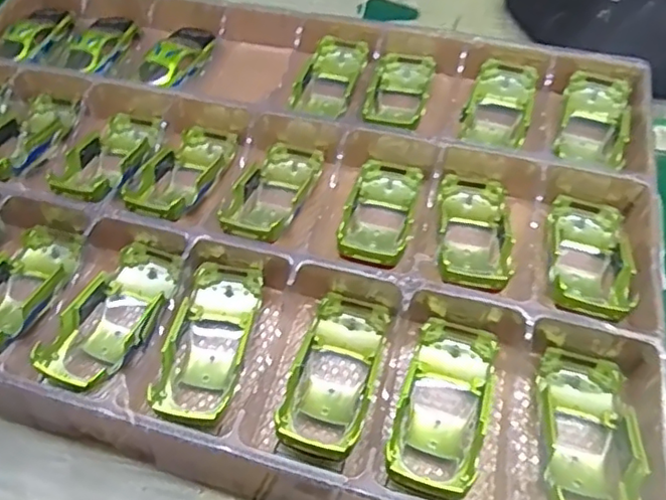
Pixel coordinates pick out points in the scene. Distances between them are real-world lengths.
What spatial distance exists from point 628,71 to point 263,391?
1.460ft

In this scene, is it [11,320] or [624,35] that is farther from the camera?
[624,35]

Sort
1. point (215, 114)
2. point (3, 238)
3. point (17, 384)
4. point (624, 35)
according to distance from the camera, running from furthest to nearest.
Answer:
point (624, 35), point (215, 114), point (3, 238), point (17, 384)

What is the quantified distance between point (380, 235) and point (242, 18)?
29.2 cm

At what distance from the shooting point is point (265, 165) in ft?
1.81

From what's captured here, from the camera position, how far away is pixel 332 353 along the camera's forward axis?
1.452 ft

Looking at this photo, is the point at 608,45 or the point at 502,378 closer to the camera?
the point at 502,378

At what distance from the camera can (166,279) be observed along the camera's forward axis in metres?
0.47

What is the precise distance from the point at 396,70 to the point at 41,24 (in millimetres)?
388

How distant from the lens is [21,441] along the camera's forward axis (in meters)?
0.39

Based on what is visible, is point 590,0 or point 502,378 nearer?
point 502,378

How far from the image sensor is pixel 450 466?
0.39 m

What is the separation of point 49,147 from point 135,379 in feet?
0.85

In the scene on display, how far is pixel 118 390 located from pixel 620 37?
57.1 cm

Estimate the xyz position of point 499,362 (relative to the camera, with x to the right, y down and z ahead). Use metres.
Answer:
(0.114, 0.079, 0.442)

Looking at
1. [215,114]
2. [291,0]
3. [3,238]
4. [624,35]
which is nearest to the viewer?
[3,238]

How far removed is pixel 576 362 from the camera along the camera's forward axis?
441 mm

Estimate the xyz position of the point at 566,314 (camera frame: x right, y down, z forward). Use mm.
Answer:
(153, 43, 426)

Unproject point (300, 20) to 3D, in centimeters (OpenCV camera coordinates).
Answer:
(-3.6, -23.7, 64.3)

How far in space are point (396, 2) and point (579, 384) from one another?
0.50 m

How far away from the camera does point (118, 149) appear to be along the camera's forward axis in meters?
0.57

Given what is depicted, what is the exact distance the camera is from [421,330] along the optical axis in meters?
0.45

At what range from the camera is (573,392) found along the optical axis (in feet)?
1.41
